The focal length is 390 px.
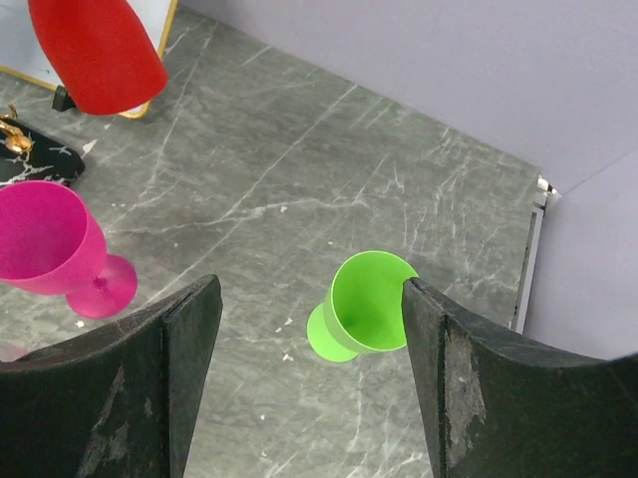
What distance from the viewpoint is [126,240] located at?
0.464m

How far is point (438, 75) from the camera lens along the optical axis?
55.4 cm

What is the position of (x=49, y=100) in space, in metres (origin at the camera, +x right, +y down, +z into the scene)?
(-0.367, -0.180, 0.513)

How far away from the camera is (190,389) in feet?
0.375

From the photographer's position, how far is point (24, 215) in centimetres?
32.3

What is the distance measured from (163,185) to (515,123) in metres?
0.501

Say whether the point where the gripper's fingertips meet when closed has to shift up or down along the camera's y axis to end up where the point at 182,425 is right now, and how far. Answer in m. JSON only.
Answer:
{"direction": "down", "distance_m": 0.036}

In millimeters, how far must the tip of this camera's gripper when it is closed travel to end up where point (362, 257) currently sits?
192

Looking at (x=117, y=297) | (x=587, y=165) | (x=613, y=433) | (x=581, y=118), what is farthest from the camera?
(x=587, y=165)

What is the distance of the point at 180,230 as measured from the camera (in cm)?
48.1

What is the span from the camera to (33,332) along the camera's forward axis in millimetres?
411

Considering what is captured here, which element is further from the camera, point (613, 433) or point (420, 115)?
point (420, 115)

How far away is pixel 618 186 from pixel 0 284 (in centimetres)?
75.2

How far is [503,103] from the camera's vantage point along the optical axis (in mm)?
550

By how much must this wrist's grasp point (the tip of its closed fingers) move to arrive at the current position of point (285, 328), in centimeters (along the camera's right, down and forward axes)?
(-4.5, 9.1, 31.1)

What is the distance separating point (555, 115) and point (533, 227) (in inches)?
6.55

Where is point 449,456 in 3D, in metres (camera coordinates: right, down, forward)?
(0.031, 0.056, 0.098)

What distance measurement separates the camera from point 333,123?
58.3cm

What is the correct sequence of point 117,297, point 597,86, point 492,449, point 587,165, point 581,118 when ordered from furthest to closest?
point 587,165 > point 581,118 > point 597,86 > point 117,297 > point 492,449

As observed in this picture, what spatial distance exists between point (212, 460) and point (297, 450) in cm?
8.7

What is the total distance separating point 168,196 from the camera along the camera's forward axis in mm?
494

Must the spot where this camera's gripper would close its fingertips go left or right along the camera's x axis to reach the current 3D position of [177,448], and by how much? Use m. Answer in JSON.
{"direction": "left", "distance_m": 0.037}

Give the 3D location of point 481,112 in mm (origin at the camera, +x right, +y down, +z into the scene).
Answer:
(230, -184, 577)

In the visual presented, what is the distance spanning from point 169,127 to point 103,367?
52.3 cm

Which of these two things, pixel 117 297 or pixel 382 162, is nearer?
pixel 117 297

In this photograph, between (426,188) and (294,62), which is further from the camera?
(294,62)

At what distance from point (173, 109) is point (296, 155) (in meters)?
0.182
